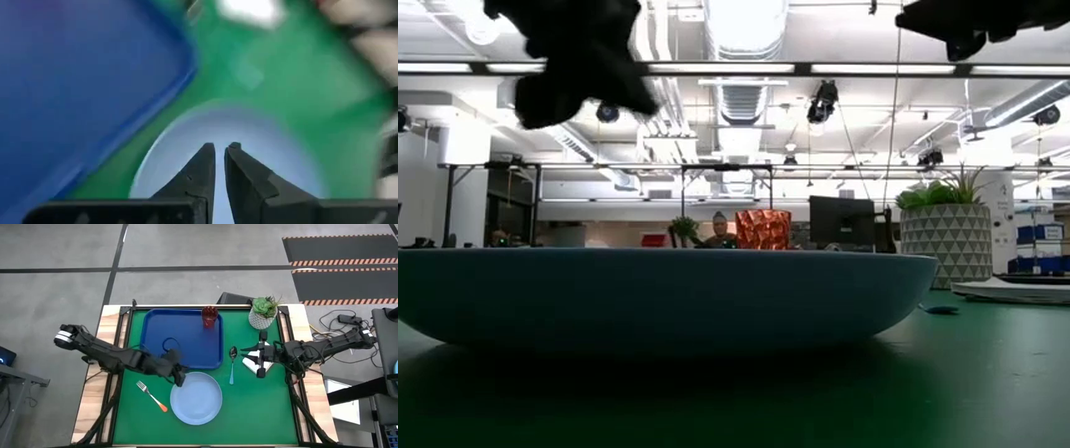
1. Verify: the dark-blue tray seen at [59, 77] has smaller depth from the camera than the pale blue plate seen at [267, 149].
Yes
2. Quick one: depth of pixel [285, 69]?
42.8 cm
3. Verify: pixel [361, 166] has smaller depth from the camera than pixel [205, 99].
No
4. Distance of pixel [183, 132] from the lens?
27.3 cm
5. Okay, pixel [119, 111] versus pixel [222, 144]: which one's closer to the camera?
Pixel [119, 111]
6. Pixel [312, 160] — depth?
38.1 cm
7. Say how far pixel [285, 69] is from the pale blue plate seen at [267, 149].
18.6 cm
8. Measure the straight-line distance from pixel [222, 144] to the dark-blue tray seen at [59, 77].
20.3 cm
